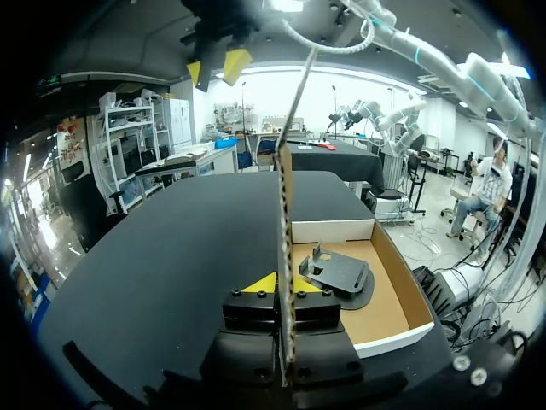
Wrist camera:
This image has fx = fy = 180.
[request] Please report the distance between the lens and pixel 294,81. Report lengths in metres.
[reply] ~3.61 m.
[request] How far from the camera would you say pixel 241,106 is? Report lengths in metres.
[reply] ~4.00 m.
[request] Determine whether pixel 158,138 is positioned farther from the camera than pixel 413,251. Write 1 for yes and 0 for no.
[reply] 1
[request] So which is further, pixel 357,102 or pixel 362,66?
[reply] Pixel 362,66.
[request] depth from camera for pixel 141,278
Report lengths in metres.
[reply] ~0.22 m.
